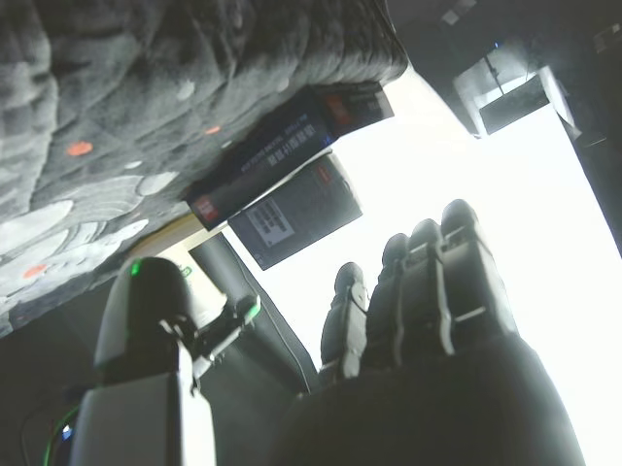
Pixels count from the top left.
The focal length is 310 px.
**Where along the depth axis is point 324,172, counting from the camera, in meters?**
0.245 metres

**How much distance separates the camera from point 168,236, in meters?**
0.331 metres

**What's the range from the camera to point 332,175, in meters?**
0.244 metres

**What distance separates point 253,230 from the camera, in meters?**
0.269 metres

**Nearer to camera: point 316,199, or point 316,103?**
Point 316,103

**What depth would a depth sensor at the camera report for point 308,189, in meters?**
0.251 metres

